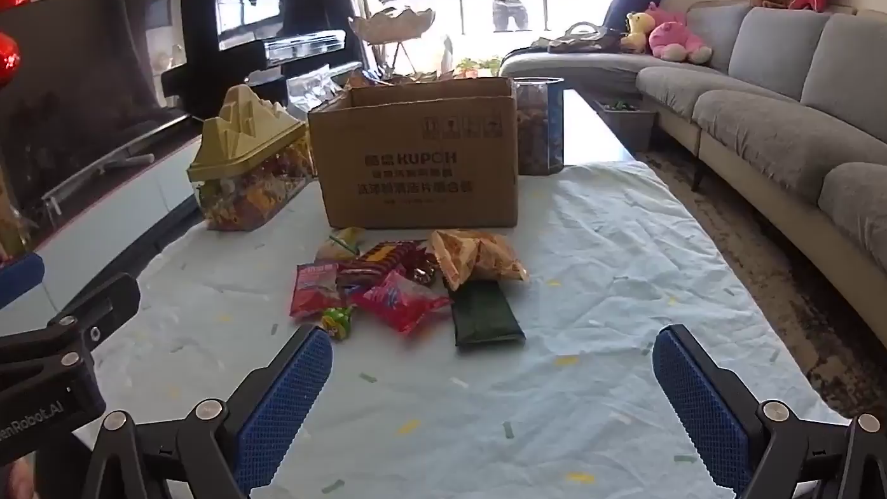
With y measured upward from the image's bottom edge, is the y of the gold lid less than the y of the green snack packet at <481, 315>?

no

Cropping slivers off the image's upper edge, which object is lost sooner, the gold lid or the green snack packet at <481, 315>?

the gold lid

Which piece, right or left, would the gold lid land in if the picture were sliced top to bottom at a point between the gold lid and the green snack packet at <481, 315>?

left

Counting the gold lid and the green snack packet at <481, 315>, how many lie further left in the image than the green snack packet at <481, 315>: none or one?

one

